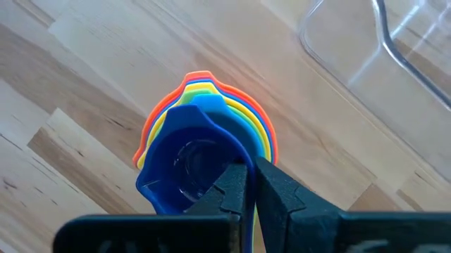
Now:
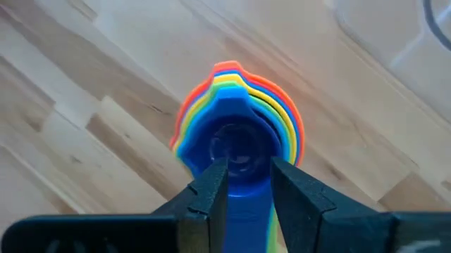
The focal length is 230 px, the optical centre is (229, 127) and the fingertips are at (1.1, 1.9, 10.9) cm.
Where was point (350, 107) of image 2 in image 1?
[314, 121]
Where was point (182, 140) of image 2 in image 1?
[147, 153]
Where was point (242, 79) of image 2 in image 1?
[216, 88]
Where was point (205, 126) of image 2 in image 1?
[174, 136]
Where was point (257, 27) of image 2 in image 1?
[225, 42]
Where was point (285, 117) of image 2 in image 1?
[259, 125]
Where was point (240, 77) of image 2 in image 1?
[214, 86]
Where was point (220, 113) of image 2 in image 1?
[192, 122]
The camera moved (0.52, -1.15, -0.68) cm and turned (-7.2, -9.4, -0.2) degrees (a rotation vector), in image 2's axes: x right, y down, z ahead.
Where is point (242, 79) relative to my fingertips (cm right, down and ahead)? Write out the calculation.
Same point in image 1: (216, 88)
Lens distortion: small
With the camera's turn undone = (216, 88) rotated by (7.2, 9.4, 0.2) degrees = (254, 57)
Parallax in y = 57 - 79 = -22 px
Pixels from centre = 57 - 127 = -70 px
Depth = (focal length × move down - pixels from centre × move ahead) / parallax = (230 × (-1.15) - (-70) × (-0.68)) / (-22) = (-264.5 - 47.6) / (-22) = -312.1 / (-22) = 14.2 cm
Right of the camera = (x - centre x) × depth / focal length = (242 - 229) × 14.2 / 230 = 0.8 cm
Down from the camera = (y - centre y) × depth / focal length = (79 - 127) × 14.2 / 230 = -3.0 cm
Offset = (right, down, depth) - fingertips = (0.8, -3.0, 14.2) - (1.1, 1.9, 10.9) = (-0.3, -4.9, 3.3) cm
Is that point where the fingertips would close? no
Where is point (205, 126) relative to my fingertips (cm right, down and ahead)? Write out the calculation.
Same point in image 1: (174, 136)
Lens distortion: small
With the camera's turn undone = (174, 136) rotated by (7.2, 9.4, 0.2) degrees = (213, 107)
Parallax in y = 107 - 126 = -19 px
Pixels from centre = 107 - 127 = -20 px
Depth = (focal length × move down - pixels from centre × move ahead) / parallax = (230 × (-1.15) - (-20) × (-0.68)) / (-19) = (-264.5 - 13.6) / (-19) = -278.1 / (-19) = 14.6 cm
Right of the camera = (x - centre x) × depth / focal length = (205 - 229) × 14.6 / 230 = -1.5 cm
Down from the camera = (y - centre y) × depth / focal length = (126 - 127) × 14.6 / 230 = -0.1 cm
Offset = (right, down, depth) - fingertips = (-1.5, -0.1, 14.6) - (1.1, 1.9, 10.9) = (-2.6, -2.0, 3.7) cm
Is that point where the fingertips would close? no
